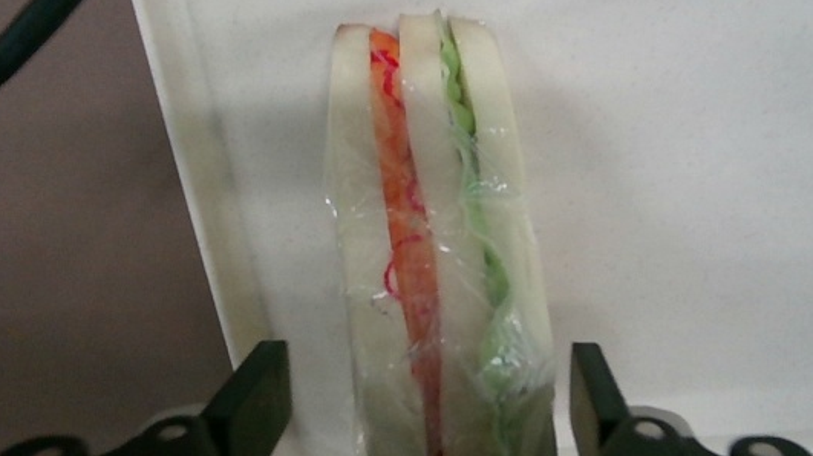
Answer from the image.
Tell me the distance between the camera and the wrapped sandwich seen at <435, 286>. Round it.
Looks like 6 in.

Figure out if the end effector must move up or down in its own image frame to point at the wrapped sandwich seen at <435, 286>.
I'd say up.

